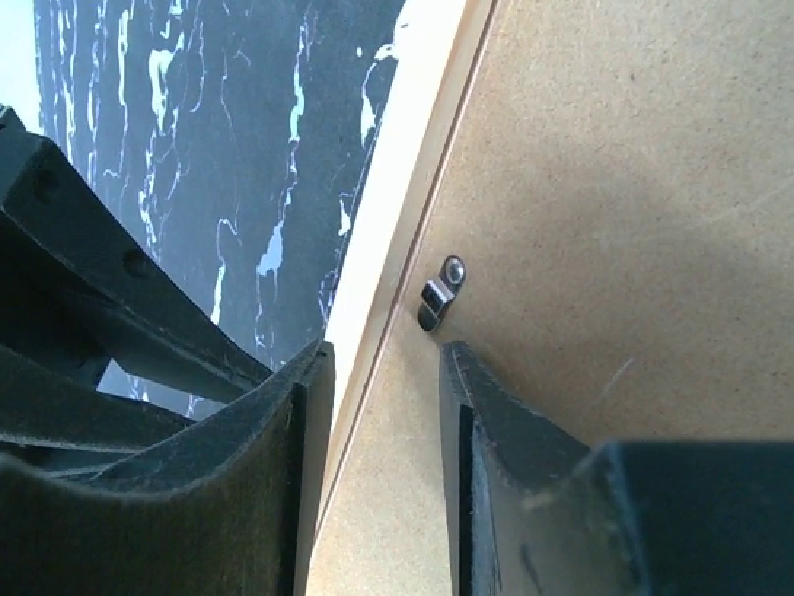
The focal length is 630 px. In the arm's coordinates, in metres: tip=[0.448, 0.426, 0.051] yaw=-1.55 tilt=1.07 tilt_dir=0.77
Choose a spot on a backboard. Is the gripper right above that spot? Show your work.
Backboard: pixel (746, 142)
Where the gripper would land: (432, 342)
Offset right in the image ~ 0.074 m
Offset up in the image ~ 0.047 m
Image right, in the arm's axes = (cos(yaw), sin(yaw)) = (cos(-1.55), sin(-1.55)) = (0.021, -1.000)
Image up, in the arm's axes = (-sin(yaw), cos(yaw)) = (1.000, 0.021)
Move = offset right * image right + offset up * image up = 0.074 * (0.021, -1.000) + 0.047 * (1.000, 0.021) = (0.049, -0.073) m
Goal = tip + move = (0.448, 0.426) + (0.049, -0.073) = (0.497, 0.353) m
Distance to move = sqrt(0.049**2 + (-0.073)**2) = 0.088 m
Lined up (within 0.02 m)? 0.088 >= 0.02, so no
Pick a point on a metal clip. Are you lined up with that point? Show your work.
Metal clip: pixel (440, 295)
Where the gripper would land: (432, 342)
Offset right in the image ~ 0.004 m
Offset up in the image ~ 0.013 m
Image right, in the arm's axes = (cos(yaw), sin(yaw)) = (cos(-1.55), sin(-1.55)) = (0.021, -1.000)
Image up, in the arm's axes = (-sin(yaw), cos(yaw)) = (1.000, 0.021)
Move = offset right * image right + offset up * image up = 0.004 * (0.021, -1.000) + 0.013 * (1.000, 0.021) = (0.013, -0.004) m
Goal = tip + move = (0.448, 0.426) + (0.013, -0.004) = (0.461, 0.422) m
Distance to move = sqrt(0.013**2 + (-0.004)**2) = 0.014 m
Lined up (within 0.02 m)? 0.014 < 0.02, so yes
